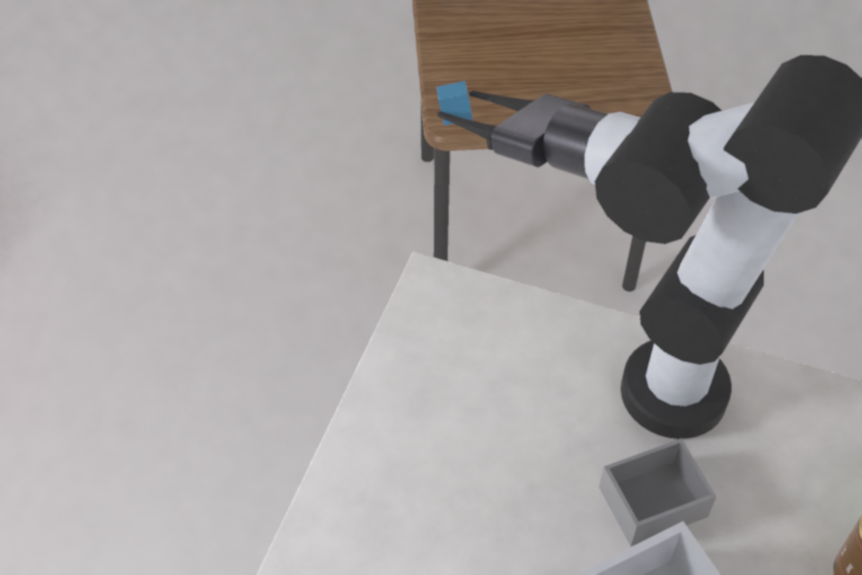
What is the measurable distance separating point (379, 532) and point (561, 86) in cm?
102.3

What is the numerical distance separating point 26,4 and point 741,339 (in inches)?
73.63

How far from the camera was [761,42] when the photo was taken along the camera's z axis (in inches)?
113.43

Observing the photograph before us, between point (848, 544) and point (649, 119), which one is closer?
point (649, 119)

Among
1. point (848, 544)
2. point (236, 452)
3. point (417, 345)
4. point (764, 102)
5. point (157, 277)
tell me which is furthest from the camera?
point (157, 277)

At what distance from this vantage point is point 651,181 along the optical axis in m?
1.089

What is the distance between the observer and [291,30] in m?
2.904

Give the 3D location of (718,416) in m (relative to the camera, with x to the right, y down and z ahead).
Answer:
(0.339, 0.152, 1.430)

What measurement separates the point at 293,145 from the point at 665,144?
5.480 feet

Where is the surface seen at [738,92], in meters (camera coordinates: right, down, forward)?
(0.703, -0.444, 2.777)

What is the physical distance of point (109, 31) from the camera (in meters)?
2.898

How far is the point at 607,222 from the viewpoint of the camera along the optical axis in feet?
8.334

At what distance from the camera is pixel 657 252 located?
98.11 inches

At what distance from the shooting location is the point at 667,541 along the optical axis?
1290 mm

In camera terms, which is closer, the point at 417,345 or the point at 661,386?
the point at 661,386

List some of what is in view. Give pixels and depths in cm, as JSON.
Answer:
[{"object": "tray", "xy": [656, 490], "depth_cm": 139.8}]

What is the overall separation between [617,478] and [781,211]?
1.399 ft

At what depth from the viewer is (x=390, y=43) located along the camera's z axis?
2.876 m
